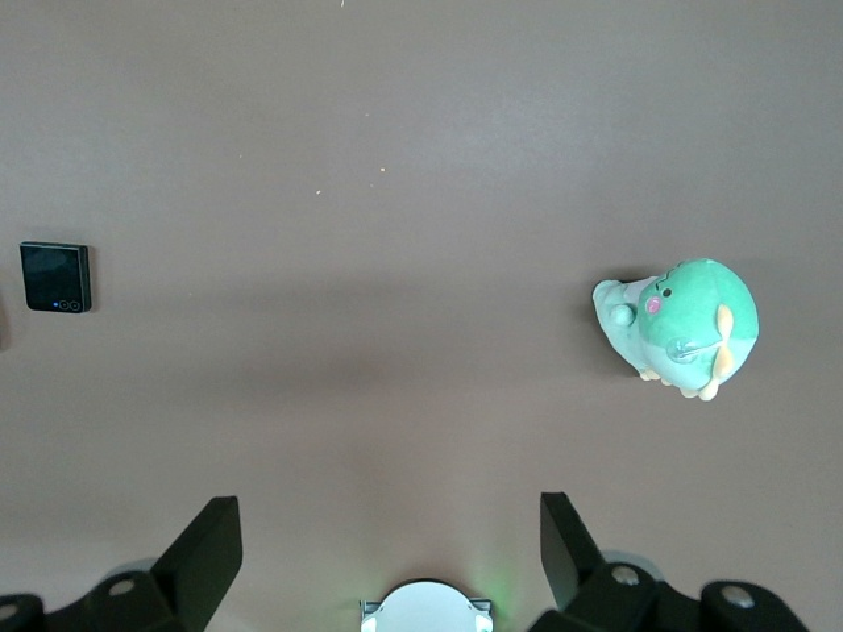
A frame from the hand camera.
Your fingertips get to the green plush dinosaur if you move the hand 24.6 cm right, 1.9 cm up and 29.1 cm forward.
